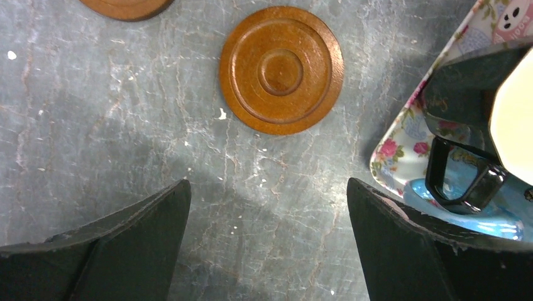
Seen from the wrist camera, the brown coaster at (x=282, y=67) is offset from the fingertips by 0.013 meters right.
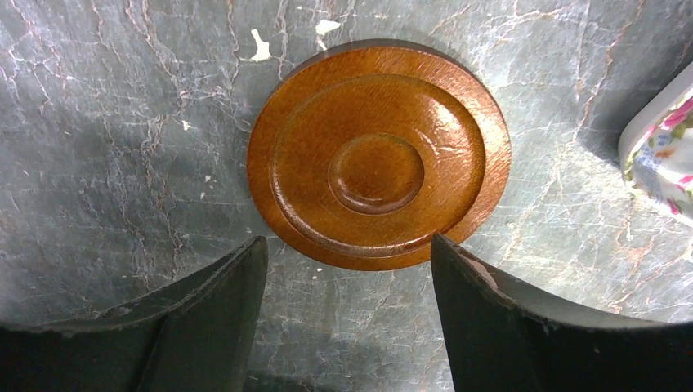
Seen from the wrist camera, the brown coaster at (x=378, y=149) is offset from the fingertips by 0.013 meters right.
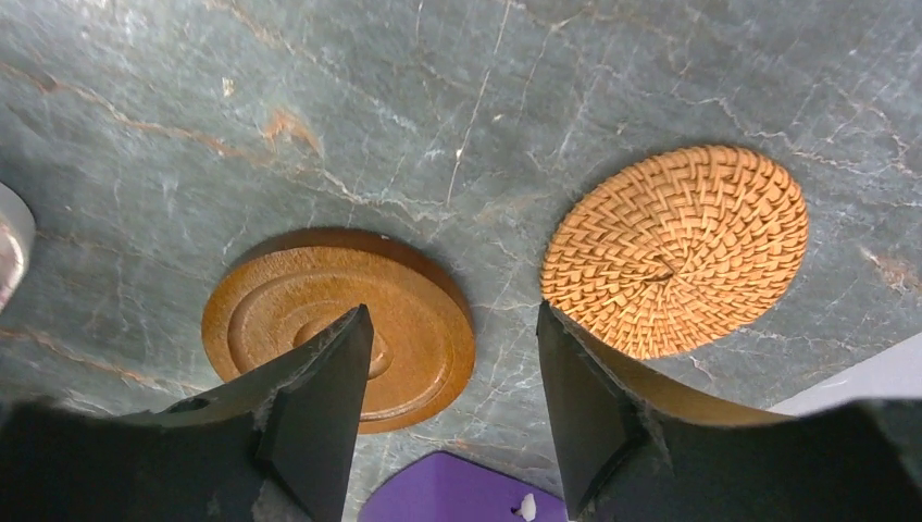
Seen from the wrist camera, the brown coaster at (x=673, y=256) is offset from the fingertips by 0.081 meters right.
